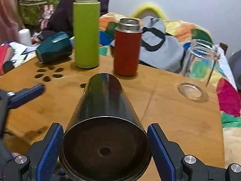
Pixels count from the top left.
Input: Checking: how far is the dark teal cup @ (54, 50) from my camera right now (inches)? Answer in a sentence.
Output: The estimated depth of the dark teal cup @ (54, 50) from the camera is 16.3 in.
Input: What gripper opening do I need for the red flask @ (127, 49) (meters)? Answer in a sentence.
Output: The physical width of the red flask @ (127, 49) comes out to 0.061 m.
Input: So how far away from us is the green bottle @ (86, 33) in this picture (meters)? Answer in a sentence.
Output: The camera is separated from the green bottle @ (86, 33) by 0.368 m.
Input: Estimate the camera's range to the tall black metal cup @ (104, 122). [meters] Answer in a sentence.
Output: The depth of the tall black metal cup @ (104, 122) is 0.106 m.
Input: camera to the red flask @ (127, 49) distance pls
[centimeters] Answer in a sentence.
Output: Seen from the camera, the red flask @ (127, 49) lies at a depth of 35.6 cm.
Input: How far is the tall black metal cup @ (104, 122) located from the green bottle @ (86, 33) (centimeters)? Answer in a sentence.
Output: As the crow flies, the tall black metal cup @ (104, 122) to the green bottle @ (86, 33) is 30.1 cm.
